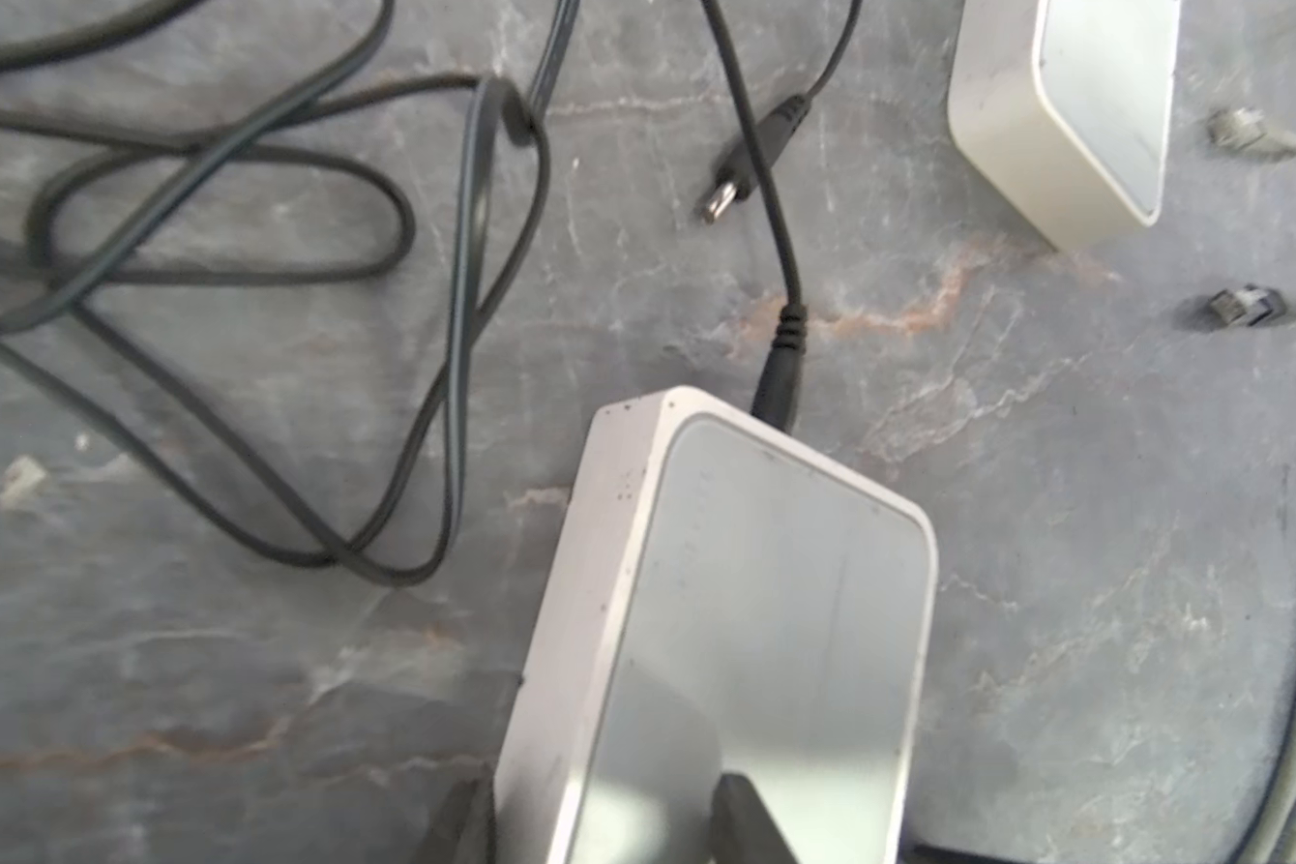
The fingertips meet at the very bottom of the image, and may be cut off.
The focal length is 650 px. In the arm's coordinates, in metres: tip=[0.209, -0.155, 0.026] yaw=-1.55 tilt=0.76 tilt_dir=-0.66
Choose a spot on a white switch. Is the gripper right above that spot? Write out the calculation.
White switch: at (753, 602)
Going straight down, the gripper lands at: (582, 827)
Offset right in the image ≈ 0.026 m
Offset up in the image ≈ 0.029 m
Image right, in the arm's axes = (cos(yaw), sin(yaw)) = (cos(-1.55), sin(-1.55)) = (0.021, -1.000)
Image up, in the arm's axes = (-sin(yaw), cos(yaw)) = (1.000, 0.021)
Move = offset right × image right + offset up × image up = 0.026 × (0.021, -1.000) + 0.029 × (1.000, 0.021) = (0.030, -0.025) m
Target = tip + move = (0.209, -0.155) + (0.030, -0.025) = (0.239, -0.180) m
Distance to move = √(0.030² + (-0.025)²) = 0.039 m
Lined up (within 0.02 m)? 0.039 ≥ 0.02, so no
